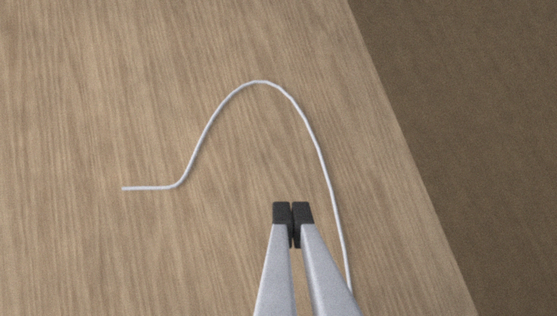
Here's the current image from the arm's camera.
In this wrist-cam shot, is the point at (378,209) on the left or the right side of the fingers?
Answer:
Right.
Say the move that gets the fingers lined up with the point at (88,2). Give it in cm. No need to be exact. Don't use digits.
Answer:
Twenty-two centimetres left, then eleven centimetres up.
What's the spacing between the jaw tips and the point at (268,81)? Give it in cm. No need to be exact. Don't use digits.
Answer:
Twenty-eight centimetres.
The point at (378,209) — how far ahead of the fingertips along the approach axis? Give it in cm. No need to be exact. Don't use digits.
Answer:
Twenty centimetres.
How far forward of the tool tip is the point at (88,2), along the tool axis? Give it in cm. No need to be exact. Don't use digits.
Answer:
Thirty-one centimetres.
